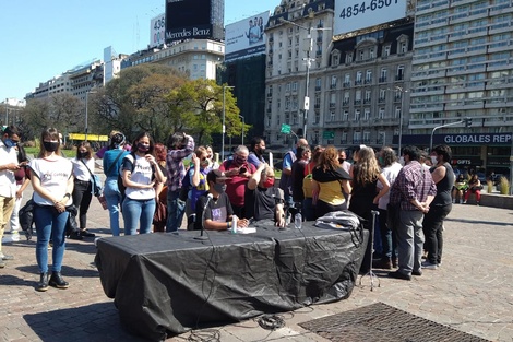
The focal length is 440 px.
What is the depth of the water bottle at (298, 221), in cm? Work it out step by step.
Edges: (298, 212), (298, 229)
True size: about 18.6 cm
Size in the image = 229 - 212 = 17 px
Distance = focal length * true size / size in the image = 440 * 18.6 / 17 = 481.4 cm
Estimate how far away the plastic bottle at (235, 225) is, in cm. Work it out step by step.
Edges: (235, 215), (234, 233)
True size: about 18.8 cm
Size in the image = sqrt((235 - 234)^2 + (233 - 215)^2) = 18 px
Distance = focal length * true size / size in the image = 440 * 18.8 / 18 = 459.6 cm
